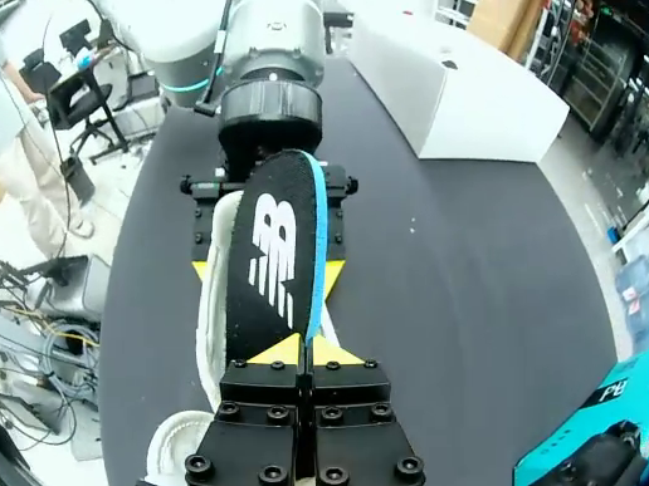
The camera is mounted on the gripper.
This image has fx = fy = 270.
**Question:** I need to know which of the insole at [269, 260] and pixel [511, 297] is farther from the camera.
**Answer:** Pixel [511, 297], by depth.

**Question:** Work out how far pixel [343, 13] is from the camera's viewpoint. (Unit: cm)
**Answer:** It's about 100.6 centimetres away.

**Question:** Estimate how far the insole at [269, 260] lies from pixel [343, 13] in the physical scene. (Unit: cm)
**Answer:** Somewhere around 150.4 centimetres.

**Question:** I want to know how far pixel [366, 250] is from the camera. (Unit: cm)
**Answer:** I'd estimate 26.8 centimetres.

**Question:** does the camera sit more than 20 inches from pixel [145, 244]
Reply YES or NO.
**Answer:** NO

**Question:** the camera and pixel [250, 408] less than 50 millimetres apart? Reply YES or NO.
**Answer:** NO

